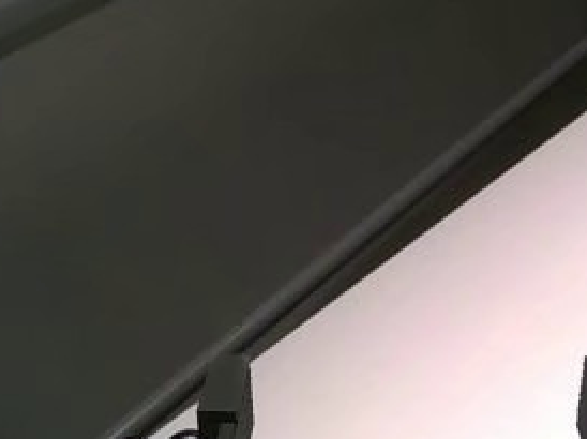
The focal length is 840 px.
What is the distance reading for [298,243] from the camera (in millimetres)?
1068

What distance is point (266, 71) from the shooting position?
1.02 m

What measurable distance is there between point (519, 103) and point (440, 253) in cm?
56.7

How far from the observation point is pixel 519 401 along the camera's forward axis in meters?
0.36

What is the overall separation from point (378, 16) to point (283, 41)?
15.7 cm

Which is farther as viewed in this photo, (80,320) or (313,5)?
(313,5)

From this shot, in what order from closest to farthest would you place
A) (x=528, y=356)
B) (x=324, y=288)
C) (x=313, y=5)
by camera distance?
1. (x=528, y=356)
2. (x=324, y=288)
3. (x=313, y=5)

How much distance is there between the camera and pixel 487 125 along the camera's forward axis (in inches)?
39.46

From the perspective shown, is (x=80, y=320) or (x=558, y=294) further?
(x=80, y=320)

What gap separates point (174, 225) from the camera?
969mm

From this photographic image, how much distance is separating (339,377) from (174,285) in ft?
1.82

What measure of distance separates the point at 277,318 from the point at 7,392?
0.29 metres

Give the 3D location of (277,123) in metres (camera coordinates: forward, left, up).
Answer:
(1.034, 0.018, 0.119)

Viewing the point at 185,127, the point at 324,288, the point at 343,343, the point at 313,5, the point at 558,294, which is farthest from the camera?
the point at 313,5

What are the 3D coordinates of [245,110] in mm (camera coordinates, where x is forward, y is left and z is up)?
(1007, 56, 132)

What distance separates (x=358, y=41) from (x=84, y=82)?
14.66 inches

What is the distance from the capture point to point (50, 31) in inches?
26.76

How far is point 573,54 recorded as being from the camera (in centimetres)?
105.7

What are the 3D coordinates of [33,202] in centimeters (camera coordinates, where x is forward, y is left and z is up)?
(88.1, 26.2, 1.9)

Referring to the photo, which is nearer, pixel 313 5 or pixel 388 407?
pixel 388 407

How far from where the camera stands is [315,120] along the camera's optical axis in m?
1.06

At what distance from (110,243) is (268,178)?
210 mm

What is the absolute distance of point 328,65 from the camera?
3.505ft
